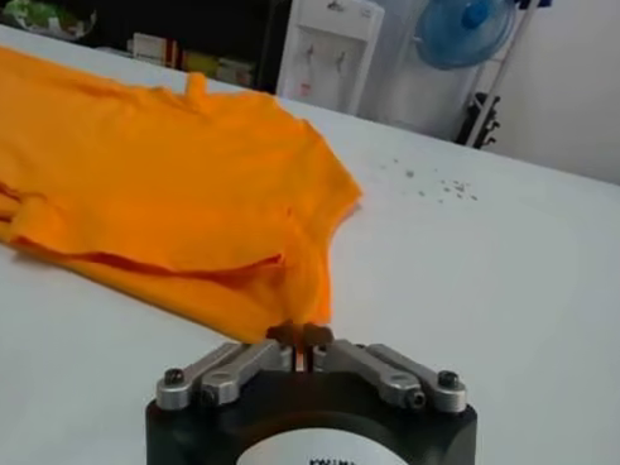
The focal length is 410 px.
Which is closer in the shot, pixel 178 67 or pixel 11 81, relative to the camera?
pixel 11 81

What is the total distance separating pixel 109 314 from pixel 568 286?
33.6cm

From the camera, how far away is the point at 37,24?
5.142 ft

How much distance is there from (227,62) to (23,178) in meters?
1.60

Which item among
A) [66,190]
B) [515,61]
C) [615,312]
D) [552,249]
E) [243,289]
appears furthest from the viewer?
[515,61]

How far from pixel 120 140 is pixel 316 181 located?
0.18 meters

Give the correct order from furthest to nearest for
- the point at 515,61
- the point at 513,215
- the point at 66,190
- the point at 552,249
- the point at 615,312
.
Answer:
the point at 515,61
the point at 513,215
the point at 552,249
the point at 615,312
the point at 66,190

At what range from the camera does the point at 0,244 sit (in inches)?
8.94

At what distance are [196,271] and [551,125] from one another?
6.498ft

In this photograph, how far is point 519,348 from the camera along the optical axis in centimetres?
26.4

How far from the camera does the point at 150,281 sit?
23.4cm

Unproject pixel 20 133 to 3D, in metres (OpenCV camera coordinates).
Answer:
(-0.245, -0.084, 0.330)

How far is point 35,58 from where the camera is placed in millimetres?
445

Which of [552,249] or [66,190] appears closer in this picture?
[66,190]

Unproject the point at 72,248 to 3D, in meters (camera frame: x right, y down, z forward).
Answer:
(-0.142, 0.009, 0.236)

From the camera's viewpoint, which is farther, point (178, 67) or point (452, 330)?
point (178, 67)

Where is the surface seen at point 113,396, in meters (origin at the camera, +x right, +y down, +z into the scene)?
(-0.087, 0.072, 0.174)

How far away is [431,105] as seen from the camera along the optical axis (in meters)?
1.84

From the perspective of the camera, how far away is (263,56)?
1.52 metres

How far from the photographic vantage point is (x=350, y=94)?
4.892ft

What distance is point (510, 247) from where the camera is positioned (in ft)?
1.22

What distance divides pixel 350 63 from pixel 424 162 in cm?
106.4

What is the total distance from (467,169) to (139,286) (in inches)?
16.20
